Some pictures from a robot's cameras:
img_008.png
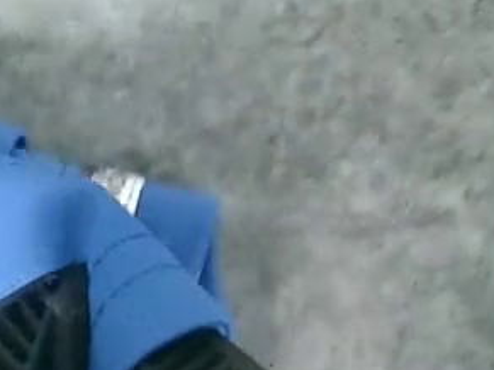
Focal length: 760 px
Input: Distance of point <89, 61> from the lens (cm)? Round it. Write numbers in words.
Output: Sixteen centimetres
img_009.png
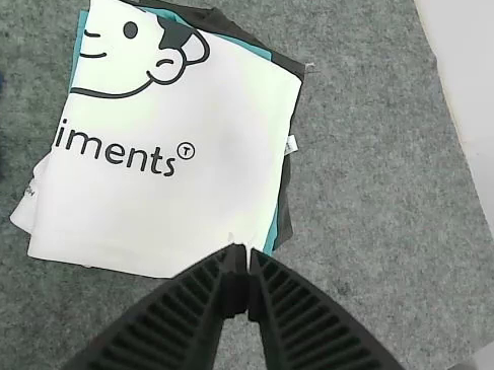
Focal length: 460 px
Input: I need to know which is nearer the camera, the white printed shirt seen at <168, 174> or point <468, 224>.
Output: The white printed shirt seen at <168, 174>
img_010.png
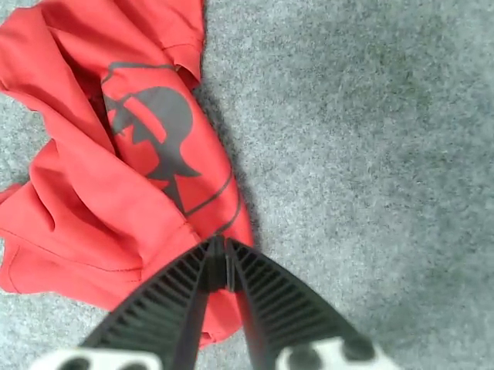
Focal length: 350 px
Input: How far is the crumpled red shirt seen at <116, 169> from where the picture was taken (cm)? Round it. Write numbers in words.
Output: Nineteen centimetres
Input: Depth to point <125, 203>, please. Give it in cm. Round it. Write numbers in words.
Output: Twenty centimetres
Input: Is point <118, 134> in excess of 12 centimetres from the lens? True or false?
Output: True
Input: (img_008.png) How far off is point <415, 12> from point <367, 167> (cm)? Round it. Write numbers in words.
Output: Three centimetres
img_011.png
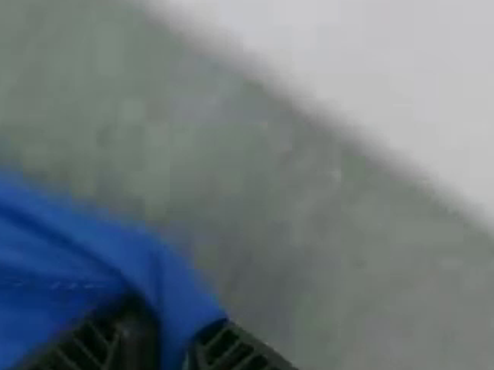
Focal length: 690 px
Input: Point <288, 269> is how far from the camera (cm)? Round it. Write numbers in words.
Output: Thirty-four centimetres
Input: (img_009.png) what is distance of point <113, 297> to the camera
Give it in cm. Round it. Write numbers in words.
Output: Thirty-one centimetres
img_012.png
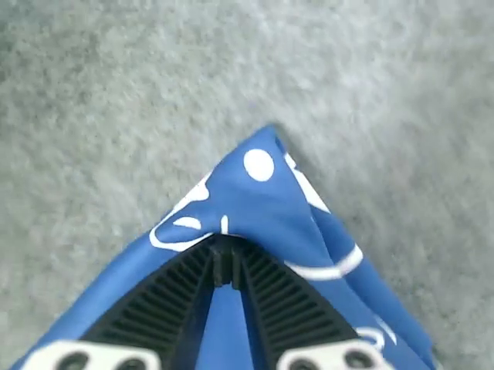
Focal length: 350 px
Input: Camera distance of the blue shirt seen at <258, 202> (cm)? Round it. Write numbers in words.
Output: Thirteen centimetres
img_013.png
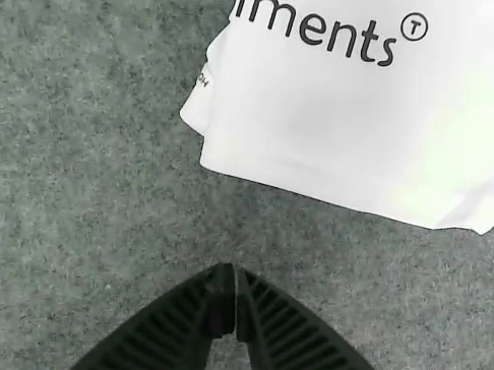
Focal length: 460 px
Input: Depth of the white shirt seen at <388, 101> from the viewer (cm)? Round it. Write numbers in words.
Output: Twenty centimetres
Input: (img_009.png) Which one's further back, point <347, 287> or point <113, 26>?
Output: Point <347, 287>
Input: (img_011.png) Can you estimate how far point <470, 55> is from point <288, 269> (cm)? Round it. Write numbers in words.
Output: Fourteen centimetres
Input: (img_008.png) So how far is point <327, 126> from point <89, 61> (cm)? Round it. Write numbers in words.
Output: Five centimetres
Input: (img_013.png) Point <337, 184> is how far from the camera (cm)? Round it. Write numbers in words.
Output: Twenty-one centimetres
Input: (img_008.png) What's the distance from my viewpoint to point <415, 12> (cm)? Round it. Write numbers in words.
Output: Seventeen centimetres
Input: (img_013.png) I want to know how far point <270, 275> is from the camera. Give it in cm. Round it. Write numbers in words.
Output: Twenty-five centimetres
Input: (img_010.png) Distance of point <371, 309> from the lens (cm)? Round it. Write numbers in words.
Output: Twenty-five centimetres
